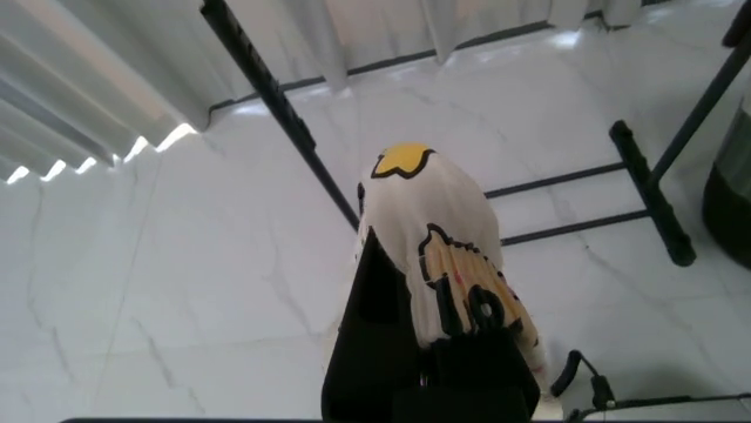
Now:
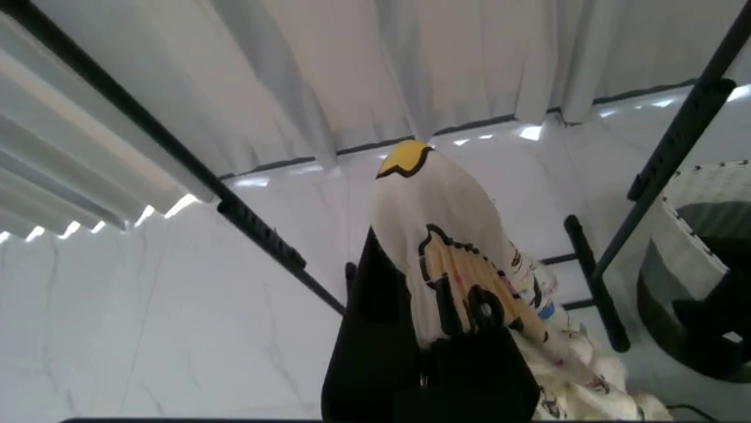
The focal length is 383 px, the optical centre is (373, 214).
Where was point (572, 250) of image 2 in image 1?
[619, 159]
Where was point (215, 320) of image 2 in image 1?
[213, 251]
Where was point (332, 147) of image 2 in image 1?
[343, 65]
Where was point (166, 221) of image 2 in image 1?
[158, 155]
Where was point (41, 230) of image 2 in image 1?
[25, 171]
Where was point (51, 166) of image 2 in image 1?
[25, 80]
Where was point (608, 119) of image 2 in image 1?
[658, 21]
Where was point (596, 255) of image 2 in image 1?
[650, 162]
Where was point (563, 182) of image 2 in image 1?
[606, 90]
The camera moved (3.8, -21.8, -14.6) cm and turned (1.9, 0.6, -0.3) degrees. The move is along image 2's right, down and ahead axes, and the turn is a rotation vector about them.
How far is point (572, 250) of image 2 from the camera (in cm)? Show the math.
Same point in image 1: (619, 159)
Lens distortion: small
Corrected for the turn = (619, 159) rotated by (-1.9, -0.6, 0.3) degrees = (613, 173)
Disparity in y = 173 − 250 = -77 px
Pixels from centre = 173 − 214 = -41 px
Depth = (focal length × move down − pixels from centre × move ahead) ÷ disparity = (383 × (-21.8) − (-41) × (-14.6)) ÷ (-77) = (-8349.4 − 598.6) ÷ (-77) = -8948 ÷ (-77) = 116.2 cm
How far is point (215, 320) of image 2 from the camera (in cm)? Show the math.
Same point in image 1: (213, 251)
Lens distortion: small
Corrected for the turn = (213, 251) rotated by (-1.9, -0.6, 0.3) degrees = (207, 263)
Disparity in y = 263 − 320 = -57 px
Pixels from centre = 263 − 214 = 49 px
Depth = (focal length × move down − pixels from centre × move ahead) ÷ disparity = (383 × (-21.8) − 49 × (-14.6)) ÷ (-57) = (-8349.4 − (-715.4)) ÷ (-57) = -7634 ÷ (-57) = 133.9 cm
